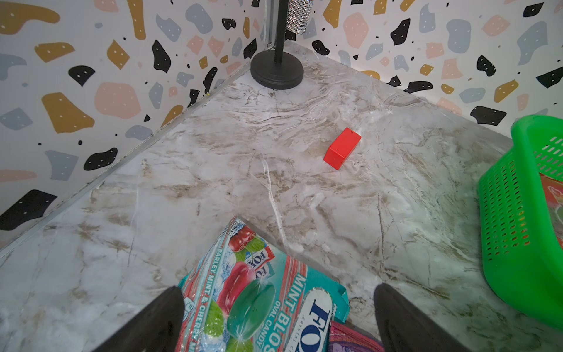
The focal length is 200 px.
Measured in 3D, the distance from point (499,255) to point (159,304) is 33 cm.
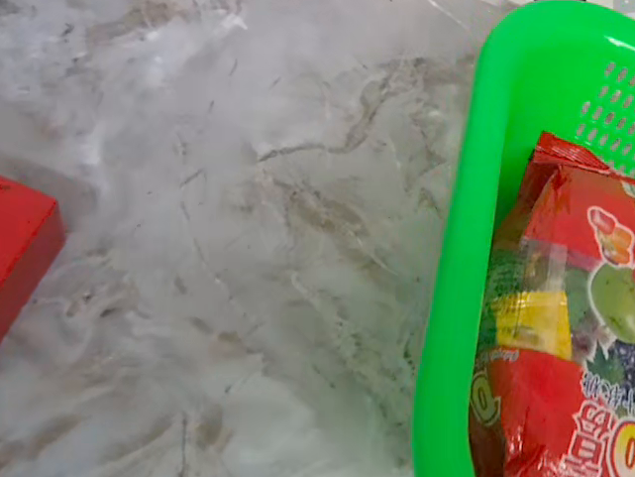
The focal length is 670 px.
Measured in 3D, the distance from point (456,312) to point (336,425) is 10 cm.
